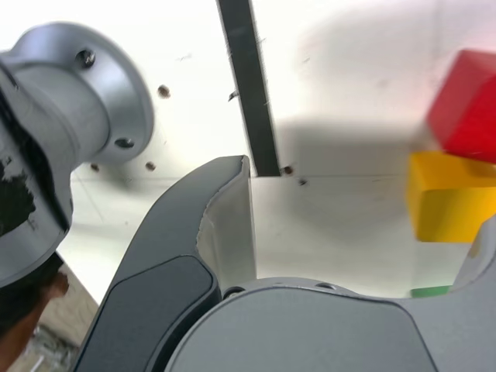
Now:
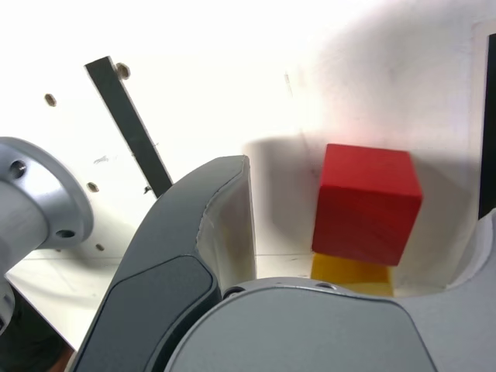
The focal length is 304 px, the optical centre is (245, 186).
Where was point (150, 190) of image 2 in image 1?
[236, 96]
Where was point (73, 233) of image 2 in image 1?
[132, 144]
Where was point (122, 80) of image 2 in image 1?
out of view
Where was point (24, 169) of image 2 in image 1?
[92, 60]
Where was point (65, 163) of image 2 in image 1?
[136, 61]
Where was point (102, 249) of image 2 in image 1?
[153, 169]
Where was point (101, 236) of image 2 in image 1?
[157, 153]
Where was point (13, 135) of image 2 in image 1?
[76, 20]
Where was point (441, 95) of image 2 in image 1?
out of view
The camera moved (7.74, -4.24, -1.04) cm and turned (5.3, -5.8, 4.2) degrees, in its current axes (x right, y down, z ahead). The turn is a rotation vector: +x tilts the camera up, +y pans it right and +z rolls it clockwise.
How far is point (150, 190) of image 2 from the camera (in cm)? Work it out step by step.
Same point in image 1: (236, 96)
Lens distortion: small
Without the rotation = (236, 96) rotated by (-5.3, 5.8, -4.2) degrees = (261, 126)
Parallax in x = 261 − 150 = 111 px
Pixels from centre = 261 − 245 = 16 px
Depth = (focal length × move right − pixels from centre × move ahead) / parallax = (304 × 7.74 − 16 × (-1.04)) / 111 = (2352.96 − (-16.64)) / 111 = 2369.6 / 111 = 21.3 cm
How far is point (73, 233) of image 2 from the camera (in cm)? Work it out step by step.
Same point in image 1: (132, 144)
Lens distortion: small
Without the rotation = (132, 144) rotated by (-5.3, 5.8, -4.2) degrees = (165, 180)
Parallax in x = 165 − 73 = 92 px
Pixels from centre = 165 − 245 = -80 px
Depth = (focal length × move right − pixels from centre × move ahead) / parallax = (304 × 7.74 − (-80) × (-1.04)) / 92 = (2352.96 − 83.2) / 92 = 2269.76 / 92 = 24.7 cm
